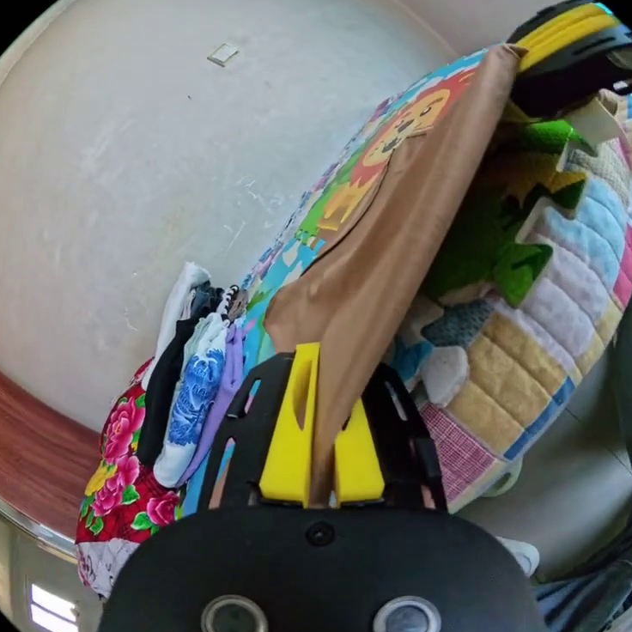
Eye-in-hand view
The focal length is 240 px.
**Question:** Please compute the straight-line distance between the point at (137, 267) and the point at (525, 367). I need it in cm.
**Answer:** Roughly 145.6 centimetres in a straight line.

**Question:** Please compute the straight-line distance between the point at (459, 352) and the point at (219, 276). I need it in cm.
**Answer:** Roughly 125.9 centimetres in a straight line.

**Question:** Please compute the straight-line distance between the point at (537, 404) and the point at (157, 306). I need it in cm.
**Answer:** Roughly 149.3 centimetres in a straight line.

